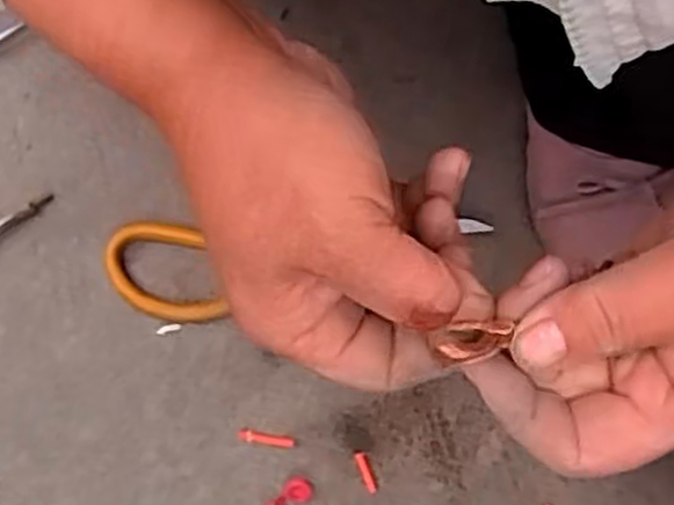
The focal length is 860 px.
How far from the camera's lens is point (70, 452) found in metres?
0.428

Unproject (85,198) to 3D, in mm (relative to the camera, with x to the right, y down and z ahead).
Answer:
(-145, -31, 480)

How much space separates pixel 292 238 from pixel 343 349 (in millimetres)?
49

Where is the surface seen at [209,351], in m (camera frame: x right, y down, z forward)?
(-0.068, 0.052, 0.450)

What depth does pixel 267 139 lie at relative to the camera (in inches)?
9.20

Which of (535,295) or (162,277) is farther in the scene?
(162,277)

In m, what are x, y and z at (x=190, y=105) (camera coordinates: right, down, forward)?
(-0.042, -0.042, 0.241)

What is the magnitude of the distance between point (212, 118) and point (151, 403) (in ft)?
0.783

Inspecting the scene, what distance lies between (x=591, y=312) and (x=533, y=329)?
0.017 m

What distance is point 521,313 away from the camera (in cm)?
26.3

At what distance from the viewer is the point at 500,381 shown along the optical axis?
0.257 metres

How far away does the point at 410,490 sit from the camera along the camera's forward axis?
1.416 ft

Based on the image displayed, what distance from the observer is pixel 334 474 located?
0.432m

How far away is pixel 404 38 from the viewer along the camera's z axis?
523 mm

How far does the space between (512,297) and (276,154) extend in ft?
0.287

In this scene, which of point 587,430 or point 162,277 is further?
point 162,277

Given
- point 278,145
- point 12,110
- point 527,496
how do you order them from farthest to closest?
1. point 12,110
2. point 527,496
3. point 278,145

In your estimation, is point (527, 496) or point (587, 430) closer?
point (587, 430)

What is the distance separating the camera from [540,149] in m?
0.461

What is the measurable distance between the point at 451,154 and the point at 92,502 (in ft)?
0.876

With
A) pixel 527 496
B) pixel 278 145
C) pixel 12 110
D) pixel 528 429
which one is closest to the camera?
pixel 278 145

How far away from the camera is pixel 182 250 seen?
473 mm
